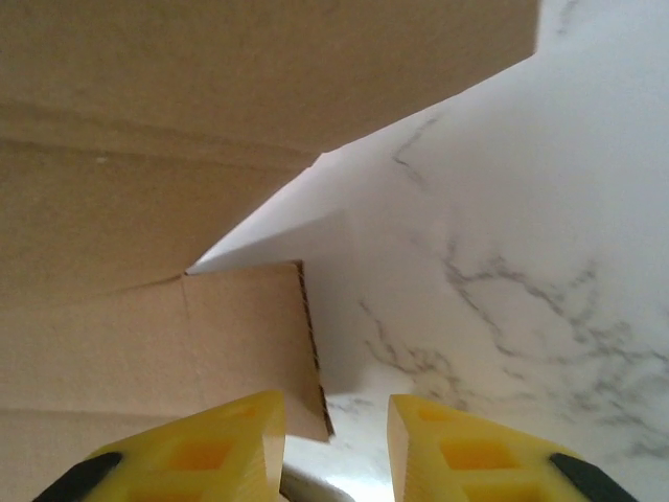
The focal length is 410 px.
Point (307, 443) and point (267, 450): which is further from the camera? Reply in plain English.
=> Point (307, 443), by depth.
distance from camera to point (284, 380)? Reply in plain English.
=> The depth is 0.115 metres.
Which is at less depth: point (248, 298) or point (506, 380)? Reply in plain English.
=> Point (506, 380) is nearer.
In this picture, how far from the camera is point (356, 351)? Reply in plain English.
=> 0.106 metres.
